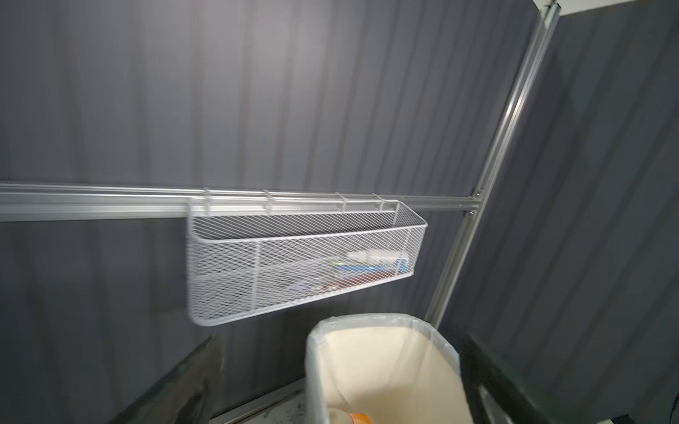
How far past the fingertips, in the pointing direction, is the bin @ x=380, y=363? (in inches) Roughly is fine.
~9 inches
To get my fingers lined up with the bin @ x=380, y=363, which way and how far do I move sideways? (in inches) Roughly is fine.
3 inches to the right
Based on the hand-eye camera, up or down to aim at the bin @ x=380, y=363?
Down
